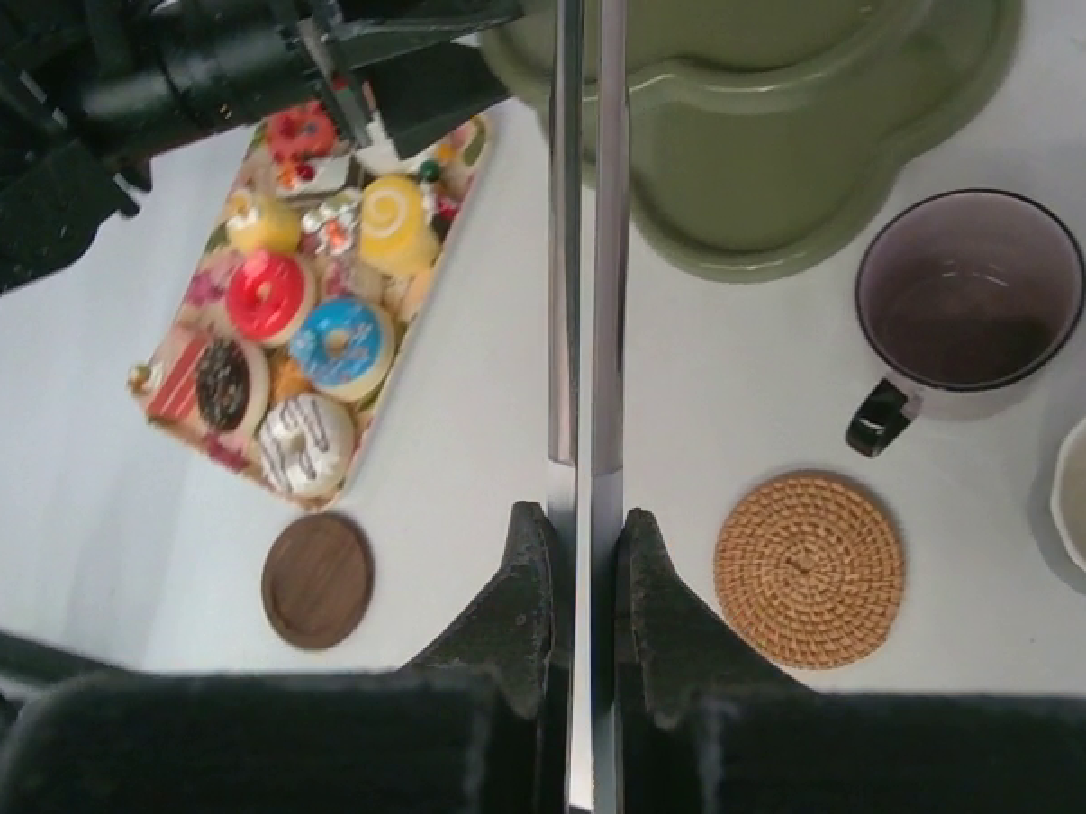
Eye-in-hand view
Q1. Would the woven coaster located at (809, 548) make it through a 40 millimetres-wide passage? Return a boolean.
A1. false

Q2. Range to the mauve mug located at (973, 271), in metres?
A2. around 0.391 metres

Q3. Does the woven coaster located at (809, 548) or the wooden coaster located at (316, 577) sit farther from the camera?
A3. the wooden coaster

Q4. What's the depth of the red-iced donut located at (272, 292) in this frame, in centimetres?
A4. around 53.5 centimetres

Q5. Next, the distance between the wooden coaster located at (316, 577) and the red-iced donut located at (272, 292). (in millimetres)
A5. around 197 millimetres

